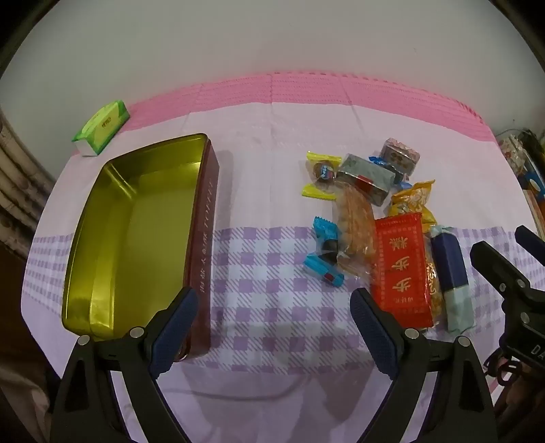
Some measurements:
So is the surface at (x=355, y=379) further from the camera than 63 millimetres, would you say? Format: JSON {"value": true}
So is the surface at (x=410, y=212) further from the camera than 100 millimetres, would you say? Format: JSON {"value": true}
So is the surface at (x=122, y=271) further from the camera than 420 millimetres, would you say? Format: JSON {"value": false}
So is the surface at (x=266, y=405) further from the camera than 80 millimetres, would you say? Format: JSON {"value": true}
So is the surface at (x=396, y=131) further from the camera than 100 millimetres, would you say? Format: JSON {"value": true}
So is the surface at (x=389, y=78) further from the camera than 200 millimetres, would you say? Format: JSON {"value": true}
